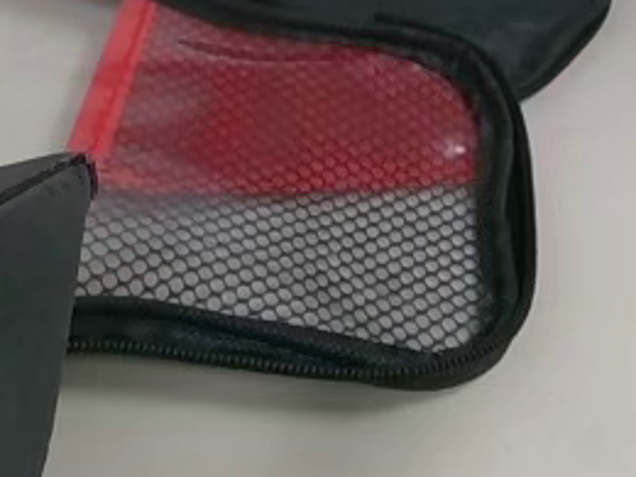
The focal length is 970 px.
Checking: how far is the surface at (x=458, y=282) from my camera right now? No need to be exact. 22 cm.
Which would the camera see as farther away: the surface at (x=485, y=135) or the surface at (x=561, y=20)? The surface at (x=561, y=20).
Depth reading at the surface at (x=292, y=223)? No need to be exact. 23 cm.
